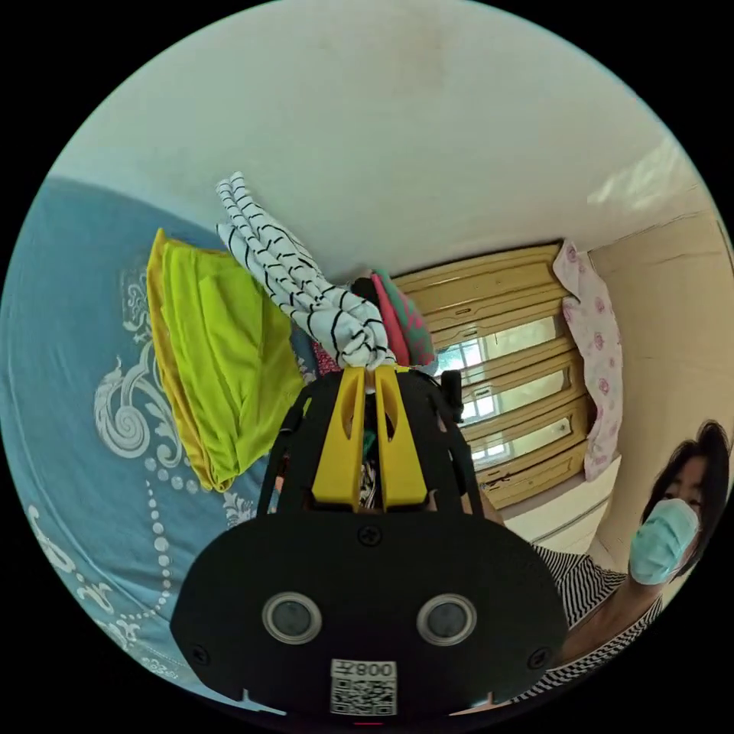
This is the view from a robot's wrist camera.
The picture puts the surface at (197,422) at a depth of 29.4 cm.
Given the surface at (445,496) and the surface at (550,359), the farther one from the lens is the surface at (550,359).
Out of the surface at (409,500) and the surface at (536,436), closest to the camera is the surface at (409,500).
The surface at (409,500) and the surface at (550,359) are 196.1 cm apart.
